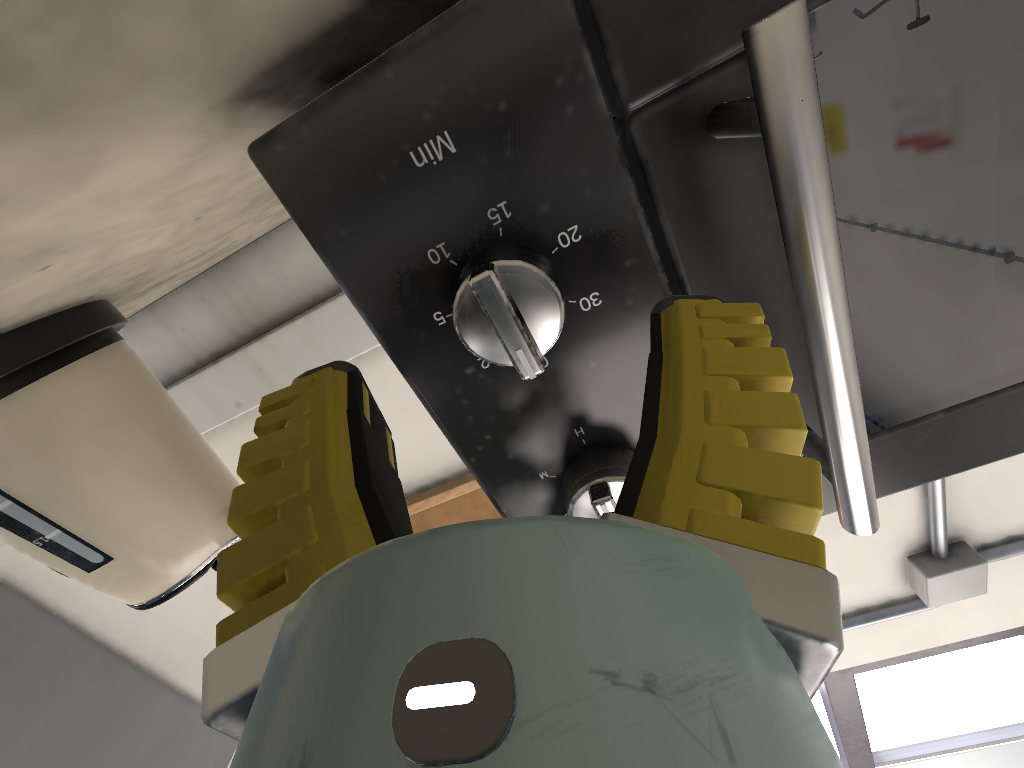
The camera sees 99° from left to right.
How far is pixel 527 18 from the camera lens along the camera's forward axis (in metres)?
0.12

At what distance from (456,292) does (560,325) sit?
0.04 metres

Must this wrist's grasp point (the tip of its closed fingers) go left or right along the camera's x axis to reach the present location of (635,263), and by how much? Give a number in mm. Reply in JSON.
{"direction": "right", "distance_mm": 45}

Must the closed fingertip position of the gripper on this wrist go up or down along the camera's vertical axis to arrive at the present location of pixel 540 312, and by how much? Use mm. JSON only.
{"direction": "up", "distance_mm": 26}

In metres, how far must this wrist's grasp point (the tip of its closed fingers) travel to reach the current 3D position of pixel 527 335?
0.03

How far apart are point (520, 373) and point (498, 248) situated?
0.141 feet

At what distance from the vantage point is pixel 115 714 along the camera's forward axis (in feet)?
3.08

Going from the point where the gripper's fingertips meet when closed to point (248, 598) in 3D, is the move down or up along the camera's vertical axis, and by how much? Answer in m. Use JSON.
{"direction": "down", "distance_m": 0.031}

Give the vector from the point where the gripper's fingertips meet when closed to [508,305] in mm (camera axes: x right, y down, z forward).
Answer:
(-1, -26, 12)

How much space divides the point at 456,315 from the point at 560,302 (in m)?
0.03

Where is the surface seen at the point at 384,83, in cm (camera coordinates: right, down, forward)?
(-3.8, -9.1, 13.1)

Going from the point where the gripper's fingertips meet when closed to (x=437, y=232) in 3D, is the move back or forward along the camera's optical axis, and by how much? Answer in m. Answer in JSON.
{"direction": "forward", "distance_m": 0.033}

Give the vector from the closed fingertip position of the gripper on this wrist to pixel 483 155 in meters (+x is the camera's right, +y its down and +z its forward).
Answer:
(-0.009, -0.076, 0.022)

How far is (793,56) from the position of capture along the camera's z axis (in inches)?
3.63

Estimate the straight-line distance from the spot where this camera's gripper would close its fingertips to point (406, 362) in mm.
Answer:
72

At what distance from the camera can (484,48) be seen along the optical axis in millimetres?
127

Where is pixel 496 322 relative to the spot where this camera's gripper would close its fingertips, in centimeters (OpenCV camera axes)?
(-0.4, -2.1, 1.4)

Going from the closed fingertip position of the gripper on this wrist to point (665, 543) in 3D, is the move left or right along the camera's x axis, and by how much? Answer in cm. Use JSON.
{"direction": "right", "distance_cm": 1.7}

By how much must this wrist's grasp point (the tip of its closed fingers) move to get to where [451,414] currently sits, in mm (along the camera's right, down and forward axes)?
(-26, 11, 69)

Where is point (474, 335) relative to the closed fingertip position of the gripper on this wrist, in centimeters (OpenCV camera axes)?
(-1.2, -1.9, 2.8)
